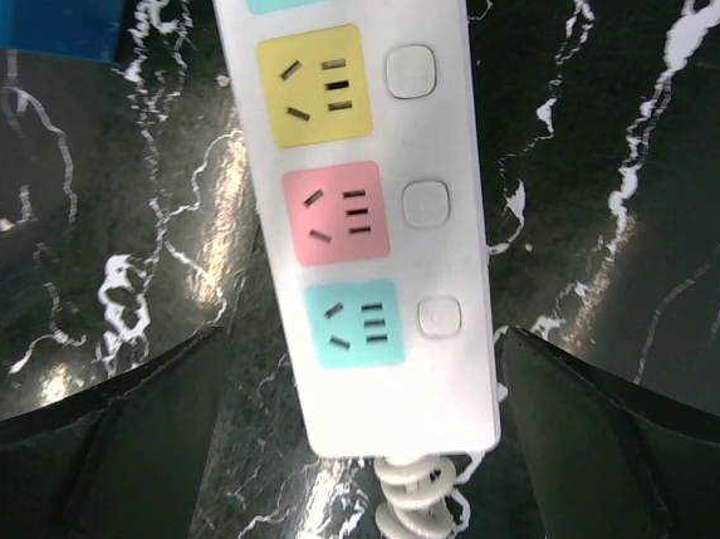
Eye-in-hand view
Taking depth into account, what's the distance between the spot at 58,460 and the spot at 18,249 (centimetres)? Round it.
Approximately 20 cm.
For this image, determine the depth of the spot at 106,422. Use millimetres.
Approximately 83 mm.
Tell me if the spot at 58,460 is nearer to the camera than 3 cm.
Nope.
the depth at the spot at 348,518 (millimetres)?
Approximately 253 mm.
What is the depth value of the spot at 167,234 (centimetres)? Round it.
Approximately 22 cm.
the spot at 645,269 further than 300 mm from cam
Nope.
